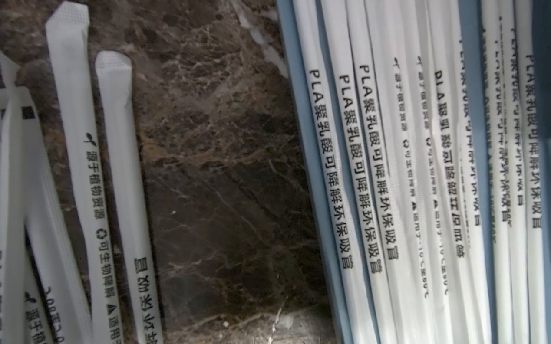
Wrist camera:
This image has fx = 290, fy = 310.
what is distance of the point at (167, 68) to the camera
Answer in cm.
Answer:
14.4 centimeters.
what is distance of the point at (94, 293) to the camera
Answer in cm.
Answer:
13.2 centimeters.
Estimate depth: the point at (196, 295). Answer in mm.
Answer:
135 millimeters.
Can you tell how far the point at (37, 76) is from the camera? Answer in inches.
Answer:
5.5 inches.
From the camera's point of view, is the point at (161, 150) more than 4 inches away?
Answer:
Yep.
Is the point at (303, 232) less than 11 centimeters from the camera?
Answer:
Nope.
